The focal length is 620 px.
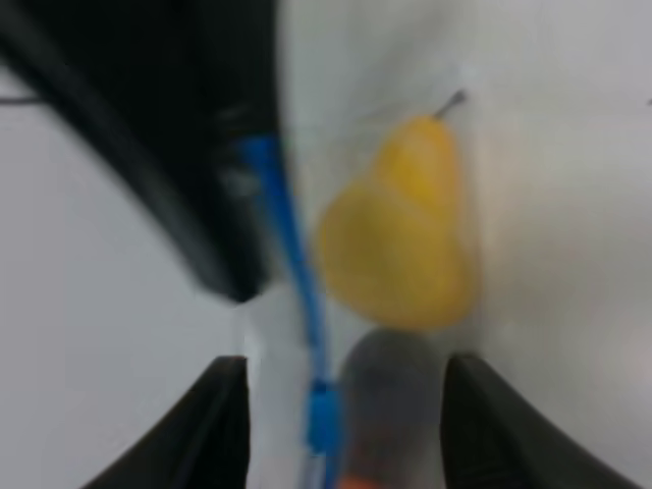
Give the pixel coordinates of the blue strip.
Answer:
[289, 245]

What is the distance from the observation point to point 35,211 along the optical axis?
0.468 m

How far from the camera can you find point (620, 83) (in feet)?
0.761

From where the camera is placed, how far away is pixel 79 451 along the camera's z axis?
425 millimetres

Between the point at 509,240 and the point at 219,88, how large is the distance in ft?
0.626

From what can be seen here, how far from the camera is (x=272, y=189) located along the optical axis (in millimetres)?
122

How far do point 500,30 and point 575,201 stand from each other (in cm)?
8.2

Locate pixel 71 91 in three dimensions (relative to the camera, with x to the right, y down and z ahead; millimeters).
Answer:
(-44, -27, 107)

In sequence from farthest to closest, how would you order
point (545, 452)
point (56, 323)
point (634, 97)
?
point (56, 323), point (634, 97), point (545, 452)

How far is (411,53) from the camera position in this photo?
1.023ft

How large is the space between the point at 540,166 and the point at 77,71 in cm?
20.3

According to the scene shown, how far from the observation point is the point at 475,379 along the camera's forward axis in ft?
0.348

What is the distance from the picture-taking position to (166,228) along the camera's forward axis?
12.4 cm

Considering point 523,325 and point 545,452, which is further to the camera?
point 523,325

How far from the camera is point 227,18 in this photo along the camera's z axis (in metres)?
0.109

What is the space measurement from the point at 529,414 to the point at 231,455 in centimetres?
5.0

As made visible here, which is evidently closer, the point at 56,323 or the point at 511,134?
the point at 511,134

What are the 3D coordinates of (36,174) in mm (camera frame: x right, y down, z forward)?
(-224, -56, 474)
